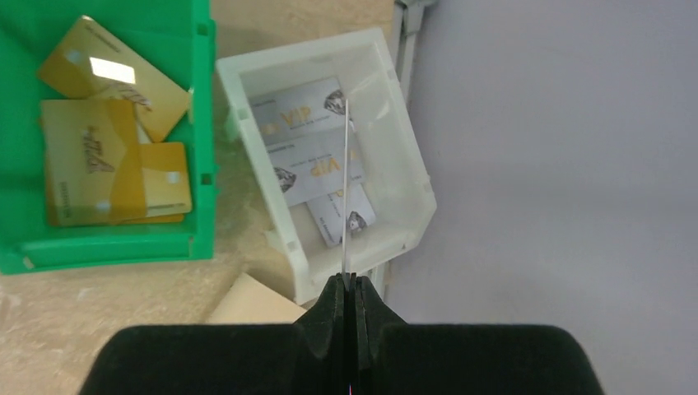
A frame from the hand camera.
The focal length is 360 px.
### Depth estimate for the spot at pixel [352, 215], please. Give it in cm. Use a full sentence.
The spot at pixel [352, 215] appears at a camera distance of 33.2 cm.

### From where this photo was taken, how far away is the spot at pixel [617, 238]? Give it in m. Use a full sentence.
The spot at pixel [617, 238] lies at roughly 0.190 m from the camera.

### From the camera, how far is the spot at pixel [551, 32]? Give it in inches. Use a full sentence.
The camera sees the spot at pixel [551, 32] at a depth of 9.8 in.

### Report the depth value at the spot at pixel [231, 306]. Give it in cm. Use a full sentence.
The z-distance from the camera to the spot at pixel [231, 306] is 27.8 cm.

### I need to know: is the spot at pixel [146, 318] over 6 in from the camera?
Yes

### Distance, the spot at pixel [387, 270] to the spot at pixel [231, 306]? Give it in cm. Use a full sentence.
Measured point to point, the spot at pixel [387, 270] and the spot at pixel [231, 306] are 16.4 cm apart.

